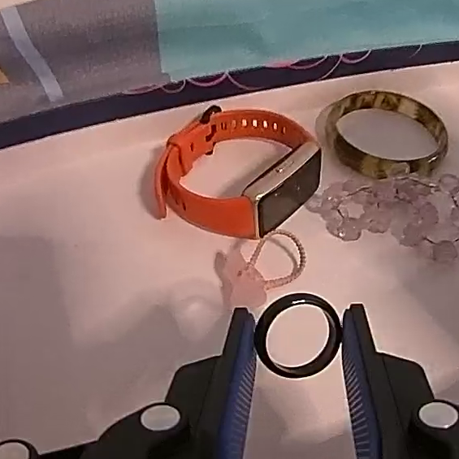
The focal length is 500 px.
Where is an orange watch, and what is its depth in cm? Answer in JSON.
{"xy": [248, 215], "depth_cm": 18.6}
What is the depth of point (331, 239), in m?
0.202
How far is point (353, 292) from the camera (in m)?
0.185
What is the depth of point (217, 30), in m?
0.298
